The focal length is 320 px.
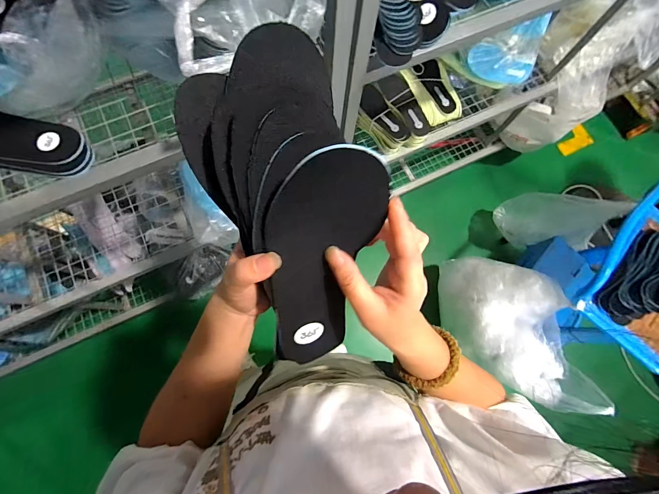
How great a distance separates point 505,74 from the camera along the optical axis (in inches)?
33.01

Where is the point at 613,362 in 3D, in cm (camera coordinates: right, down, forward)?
(116.9, 47.5, 130.0)

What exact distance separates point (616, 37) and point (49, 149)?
4.209ft

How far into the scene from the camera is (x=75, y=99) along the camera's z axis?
1.445 ft

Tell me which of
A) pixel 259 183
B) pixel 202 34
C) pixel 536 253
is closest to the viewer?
pixel 259 183

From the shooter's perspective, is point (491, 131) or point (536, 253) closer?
point (536, 253)

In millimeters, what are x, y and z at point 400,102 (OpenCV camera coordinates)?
(188, -384, 841)

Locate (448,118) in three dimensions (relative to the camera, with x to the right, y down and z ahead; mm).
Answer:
(321, -349, 857)

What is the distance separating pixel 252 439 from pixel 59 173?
42.9 centimetres

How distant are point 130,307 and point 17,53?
871 millimetres

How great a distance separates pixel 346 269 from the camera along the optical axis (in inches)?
9.42

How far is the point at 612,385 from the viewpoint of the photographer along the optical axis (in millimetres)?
1305

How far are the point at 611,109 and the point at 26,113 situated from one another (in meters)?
2.09

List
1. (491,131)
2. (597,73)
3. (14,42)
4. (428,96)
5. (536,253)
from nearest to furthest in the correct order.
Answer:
(14,42) → (428,96) → (597,73) → (536,253) → (491,131)

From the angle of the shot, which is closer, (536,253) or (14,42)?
(14,42)

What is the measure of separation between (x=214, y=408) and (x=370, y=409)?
15.6 centimetres

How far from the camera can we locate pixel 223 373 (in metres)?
0.31

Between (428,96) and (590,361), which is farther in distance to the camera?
(590,361)

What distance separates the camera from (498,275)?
93.6 centimetres

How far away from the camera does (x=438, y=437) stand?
255 millimetres

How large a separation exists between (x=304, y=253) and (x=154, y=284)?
105.0cm

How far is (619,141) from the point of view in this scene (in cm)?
148.8

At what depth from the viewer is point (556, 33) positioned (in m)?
0.92
